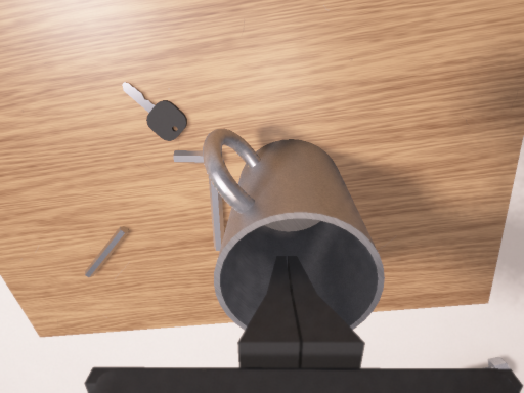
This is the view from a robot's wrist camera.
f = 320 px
Let me know if the driver bit at (x=106, y=251) or the key at (x=160, y=115) is nearer to the fingertips.

the key

You're trying to reach the mug at (x=318, y=245). Move left or right?

right

Could you tell me how far to the left or right the hex key at (x=213, y=195) is from the fingers?

5 cm to the left

how far to strafe and how far to raise or lower to aim at the spot at pixel (x=23, y=51)

18 cm to the left, then 10 cm up

Between the spot at pixel (x=255, y=183) and the spot at pixel (x=405, y=159), which lies closer to the gripper fingers?

the spot at pixel (x=255, y=183)

How far does the TCP still need to travel forward to reach the level of the hex key at (x=213, y=195)?

10 cm

